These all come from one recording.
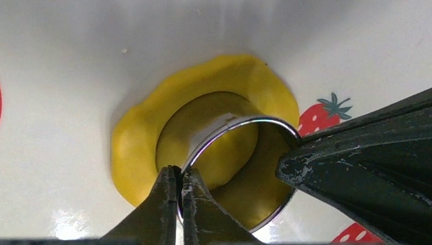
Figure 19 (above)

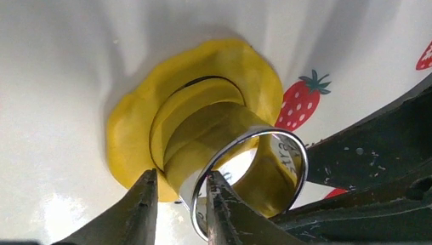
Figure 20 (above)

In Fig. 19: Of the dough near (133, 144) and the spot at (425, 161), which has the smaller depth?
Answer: The closer one is the spot at (425, 161).
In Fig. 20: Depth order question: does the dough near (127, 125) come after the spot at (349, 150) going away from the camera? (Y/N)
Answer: N
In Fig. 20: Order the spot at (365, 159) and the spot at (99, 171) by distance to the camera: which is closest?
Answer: The nearer one is the spot at (99, 171).
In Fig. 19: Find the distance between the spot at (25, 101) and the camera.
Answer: 13.2 centimetres or so.
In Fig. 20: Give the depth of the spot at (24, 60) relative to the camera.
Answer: Somewhere near 12.7 centimetres.
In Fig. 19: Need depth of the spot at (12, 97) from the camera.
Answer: About 12.9 centimetres from the camera.
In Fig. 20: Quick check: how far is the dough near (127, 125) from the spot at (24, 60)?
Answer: 4.9 centimetres
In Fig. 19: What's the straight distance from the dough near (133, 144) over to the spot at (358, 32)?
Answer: My estimate is 12.3 centimetres.
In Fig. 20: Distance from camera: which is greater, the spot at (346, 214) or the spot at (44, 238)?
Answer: The spot at (44, 238), by depth.
